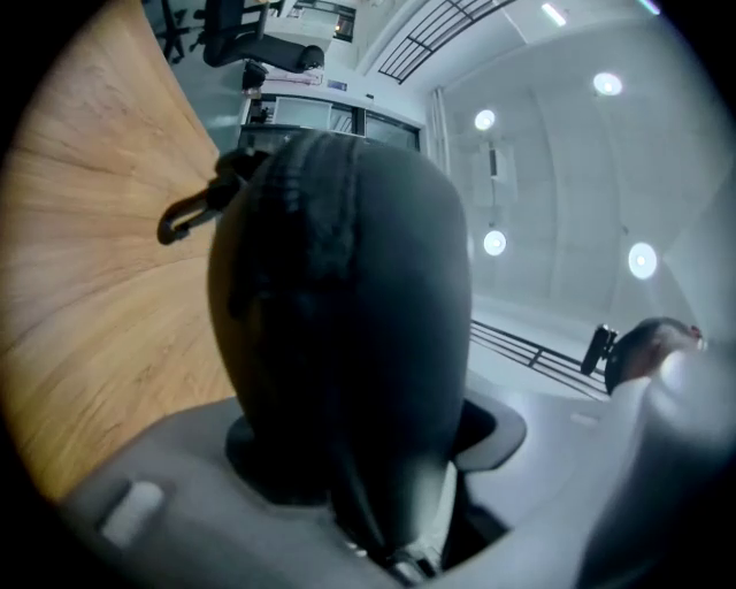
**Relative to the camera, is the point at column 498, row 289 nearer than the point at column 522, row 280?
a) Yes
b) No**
b) No

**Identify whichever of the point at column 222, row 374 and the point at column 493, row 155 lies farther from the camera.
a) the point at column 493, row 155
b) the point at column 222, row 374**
a) the point at column 493, row 155

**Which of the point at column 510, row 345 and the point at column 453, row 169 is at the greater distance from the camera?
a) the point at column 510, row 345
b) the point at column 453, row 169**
b) the point at column 453, row 169

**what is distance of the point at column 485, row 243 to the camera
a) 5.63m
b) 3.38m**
b) 3.38m

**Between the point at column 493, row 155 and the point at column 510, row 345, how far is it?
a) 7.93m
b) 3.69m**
b) 3.69m

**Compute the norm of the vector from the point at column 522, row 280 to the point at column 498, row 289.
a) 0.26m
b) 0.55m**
b) 0.55m

